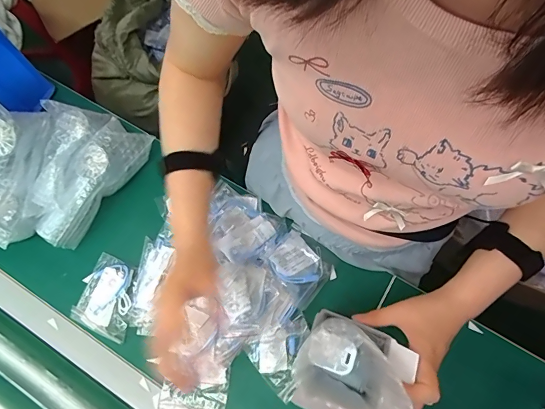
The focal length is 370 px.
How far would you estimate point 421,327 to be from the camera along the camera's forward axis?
0.353m

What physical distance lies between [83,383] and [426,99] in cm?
55.8

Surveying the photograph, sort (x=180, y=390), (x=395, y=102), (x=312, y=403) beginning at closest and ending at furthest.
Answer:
(x=395, y=102)
(x=312, y=403)
(x=180, y=390)

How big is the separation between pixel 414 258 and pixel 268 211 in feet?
0.719

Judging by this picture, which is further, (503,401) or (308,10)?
(503,401)

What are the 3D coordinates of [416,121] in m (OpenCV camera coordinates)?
(0.093, -0.054, 0.240)

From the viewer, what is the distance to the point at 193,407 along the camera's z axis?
49.9cm

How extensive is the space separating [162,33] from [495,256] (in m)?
1.021

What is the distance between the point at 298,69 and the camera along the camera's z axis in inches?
9.92

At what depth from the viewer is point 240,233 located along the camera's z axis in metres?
0.534

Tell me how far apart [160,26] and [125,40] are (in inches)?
6.20

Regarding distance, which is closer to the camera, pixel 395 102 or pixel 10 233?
pixel 395 102

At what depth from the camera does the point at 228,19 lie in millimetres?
277

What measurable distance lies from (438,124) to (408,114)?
19 mm

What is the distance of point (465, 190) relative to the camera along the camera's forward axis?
10.21 inches

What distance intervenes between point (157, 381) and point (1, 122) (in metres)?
0.405

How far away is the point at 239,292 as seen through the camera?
1.607 feet

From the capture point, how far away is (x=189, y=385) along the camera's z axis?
505 millimetres

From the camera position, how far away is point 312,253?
21.38 inches

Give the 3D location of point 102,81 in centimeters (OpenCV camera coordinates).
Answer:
(-47.2, -34.1, 103.7)

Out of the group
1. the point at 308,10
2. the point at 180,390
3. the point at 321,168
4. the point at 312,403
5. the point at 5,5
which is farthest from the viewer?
the point at 5,5

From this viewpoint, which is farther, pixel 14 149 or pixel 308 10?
pixel 14 149

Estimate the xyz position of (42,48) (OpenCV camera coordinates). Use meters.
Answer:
(-0.771, -0.522, 1.252)
